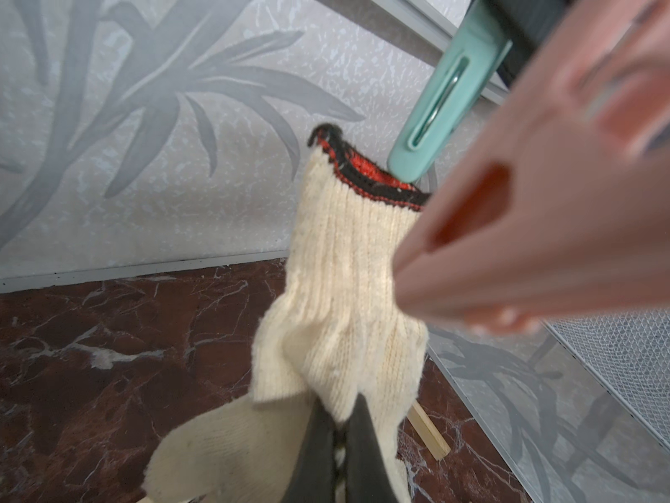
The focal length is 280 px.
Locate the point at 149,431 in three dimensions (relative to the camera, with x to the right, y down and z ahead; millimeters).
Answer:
(-179, 162, 277)

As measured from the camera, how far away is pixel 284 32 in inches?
12.44

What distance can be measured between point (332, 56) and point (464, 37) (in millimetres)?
334

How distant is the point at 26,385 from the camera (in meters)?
0.265

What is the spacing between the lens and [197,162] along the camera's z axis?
0.364m

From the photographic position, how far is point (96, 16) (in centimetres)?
23.9

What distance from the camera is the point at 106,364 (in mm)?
300

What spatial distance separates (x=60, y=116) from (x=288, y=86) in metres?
0.231

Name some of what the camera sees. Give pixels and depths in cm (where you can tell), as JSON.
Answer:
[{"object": "pink clip", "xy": [572, 196]}, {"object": "glove", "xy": [345, 283]}, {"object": "green clip", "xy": [433, 108], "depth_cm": 8.6}]

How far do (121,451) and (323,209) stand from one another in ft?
1.032

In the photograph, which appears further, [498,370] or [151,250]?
[498,370]

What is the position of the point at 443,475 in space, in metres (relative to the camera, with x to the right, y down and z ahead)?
(0.140, 0.271, 0.362)

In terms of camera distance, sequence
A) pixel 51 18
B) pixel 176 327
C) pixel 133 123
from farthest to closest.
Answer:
pixel 176 327 → pixel 133 123 → pixel 51 18

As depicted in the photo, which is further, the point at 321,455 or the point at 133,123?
the point at 133,123

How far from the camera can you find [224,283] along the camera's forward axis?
426 mm

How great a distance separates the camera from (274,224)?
510 mm

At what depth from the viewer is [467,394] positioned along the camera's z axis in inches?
20.88

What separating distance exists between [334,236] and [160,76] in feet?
1.023
